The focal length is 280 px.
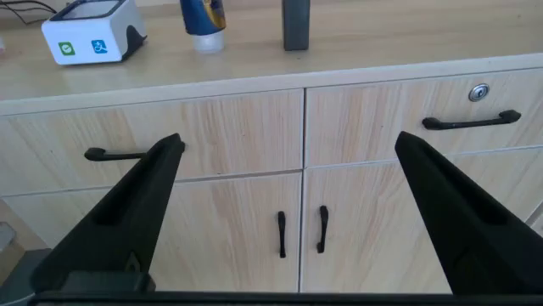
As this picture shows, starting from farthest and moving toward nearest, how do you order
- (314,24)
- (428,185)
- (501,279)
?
(314,24)
(428,185)
(501,279)

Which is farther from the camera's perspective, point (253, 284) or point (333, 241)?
point (253, 284)

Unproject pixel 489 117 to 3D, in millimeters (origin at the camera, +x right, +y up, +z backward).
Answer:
(302, 51, -386)

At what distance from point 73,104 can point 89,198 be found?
177mm

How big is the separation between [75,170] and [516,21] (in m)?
0.664

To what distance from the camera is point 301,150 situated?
0.395m

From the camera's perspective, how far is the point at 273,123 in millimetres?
360

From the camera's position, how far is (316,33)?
41.2 cm

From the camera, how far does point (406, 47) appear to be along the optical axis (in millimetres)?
356

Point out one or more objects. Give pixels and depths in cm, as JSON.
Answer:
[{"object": "drawers", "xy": [195, 139], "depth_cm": 36.9}]

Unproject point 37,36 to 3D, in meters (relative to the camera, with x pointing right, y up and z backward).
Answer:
(-0.412, 0.209, -0.493)

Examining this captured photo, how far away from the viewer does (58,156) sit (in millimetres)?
371

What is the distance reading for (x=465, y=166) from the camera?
1.496 feet

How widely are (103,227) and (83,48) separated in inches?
15.46

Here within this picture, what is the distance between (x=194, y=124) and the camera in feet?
1.158

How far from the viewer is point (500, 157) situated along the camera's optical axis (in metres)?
0.446

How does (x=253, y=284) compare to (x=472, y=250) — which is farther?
(x=253, y=284)
